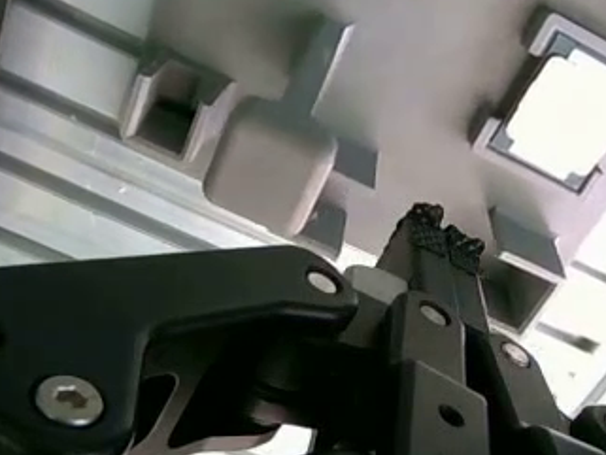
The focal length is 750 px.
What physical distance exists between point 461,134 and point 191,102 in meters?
0.118

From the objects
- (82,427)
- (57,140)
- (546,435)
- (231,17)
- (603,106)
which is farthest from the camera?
(57,140)

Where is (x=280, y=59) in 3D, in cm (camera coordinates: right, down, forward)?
(-0.9, -7.1, 33.2)

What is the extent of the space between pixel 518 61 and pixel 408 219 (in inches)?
7.08

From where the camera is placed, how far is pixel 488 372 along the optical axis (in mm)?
116

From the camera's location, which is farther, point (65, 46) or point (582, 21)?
point (65, 46)

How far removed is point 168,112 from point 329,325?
23.9cm

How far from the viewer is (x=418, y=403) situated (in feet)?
0.292

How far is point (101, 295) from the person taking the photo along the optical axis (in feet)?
0.298

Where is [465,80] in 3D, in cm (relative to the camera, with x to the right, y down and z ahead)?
(7.0, -6.3, 32.5)

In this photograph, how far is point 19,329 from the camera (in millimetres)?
80

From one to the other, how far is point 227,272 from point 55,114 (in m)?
0.281

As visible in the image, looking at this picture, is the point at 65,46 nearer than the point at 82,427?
No

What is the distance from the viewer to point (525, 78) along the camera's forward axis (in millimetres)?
321

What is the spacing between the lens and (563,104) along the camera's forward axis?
308 mm

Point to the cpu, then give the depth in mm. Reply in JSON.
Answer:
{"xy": [572, 119], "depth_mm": 310}

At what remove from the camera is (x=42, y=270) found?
0.091 meters

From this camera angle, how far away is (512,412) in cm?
10.5
